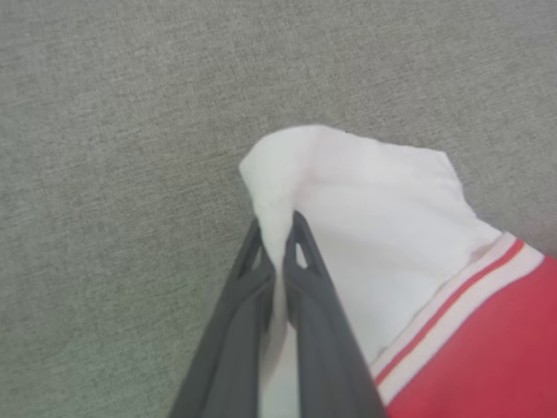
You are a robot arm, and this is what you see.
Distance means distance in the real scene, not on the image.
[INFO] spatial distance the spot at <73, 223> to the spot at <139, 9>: 0.103 m
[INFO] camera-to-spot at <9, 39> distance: 0.160 m
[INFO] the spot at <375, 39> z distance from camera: 0.168 m
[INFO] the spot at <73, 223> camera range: 0.148 m
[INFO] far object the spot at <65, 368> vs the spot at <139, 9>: the spot at <139, 9>
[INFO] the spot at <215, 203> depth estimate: 0.152 m
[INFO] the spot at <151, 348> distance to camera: 0.144 m
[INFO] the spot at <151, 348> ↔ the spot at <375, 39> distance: 0.171 m
